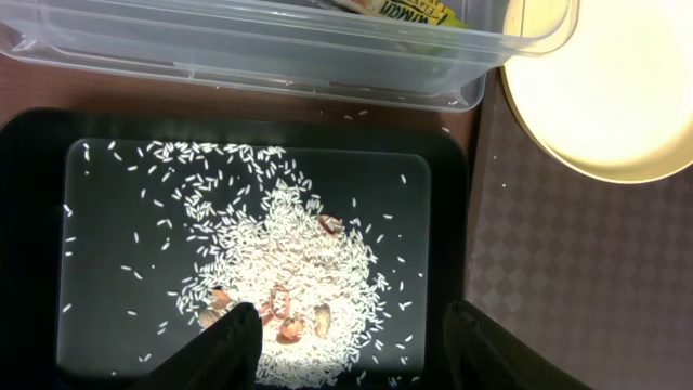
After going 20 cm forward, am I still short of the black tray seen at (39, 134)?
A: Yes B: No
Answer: B
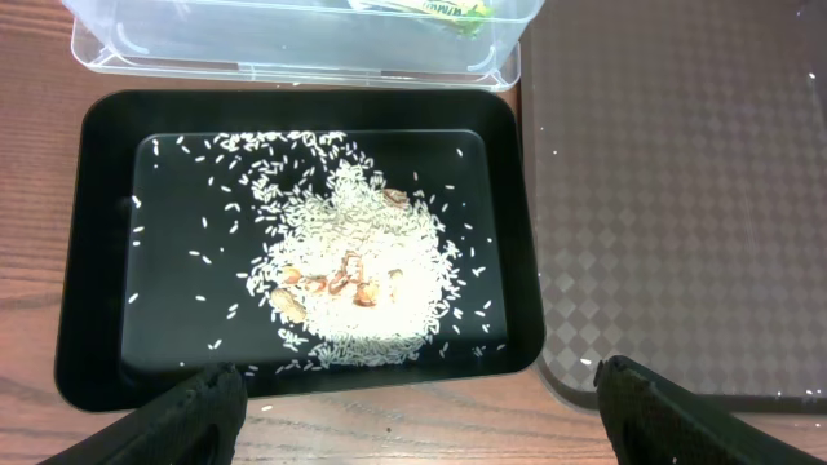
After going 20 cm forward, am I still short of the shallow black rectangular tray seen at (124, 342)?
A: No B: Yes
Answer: A
